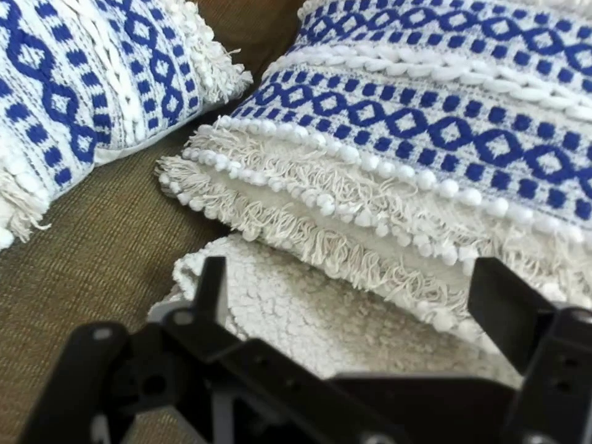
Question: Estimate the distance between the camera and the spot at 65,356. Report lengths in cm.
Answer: 9.7

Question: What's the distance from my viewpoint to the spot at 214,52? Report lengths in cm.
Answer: 50.7

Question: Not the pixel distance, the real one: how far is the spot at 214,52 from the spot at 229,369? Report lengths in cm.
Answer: 48.0

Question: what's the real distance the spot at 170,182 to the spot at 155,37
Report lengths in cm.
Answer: 14.4

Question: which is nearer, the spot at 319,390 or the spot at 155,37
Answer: spot at 319,390

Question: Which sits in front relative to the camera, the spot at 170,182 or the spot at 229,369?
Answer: spot at 229,369

